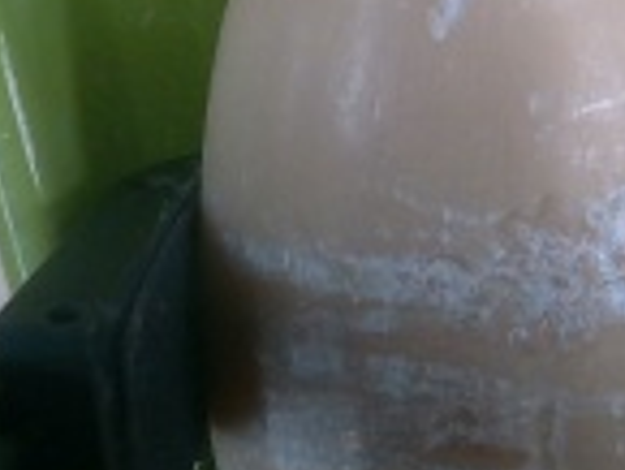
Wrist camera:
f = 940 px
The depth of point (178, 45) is 9.5 cm.
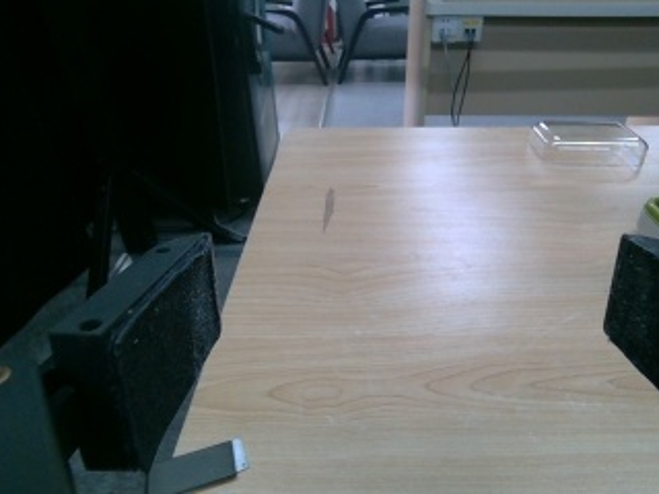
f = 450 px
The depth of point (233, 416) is 27.2 cm.
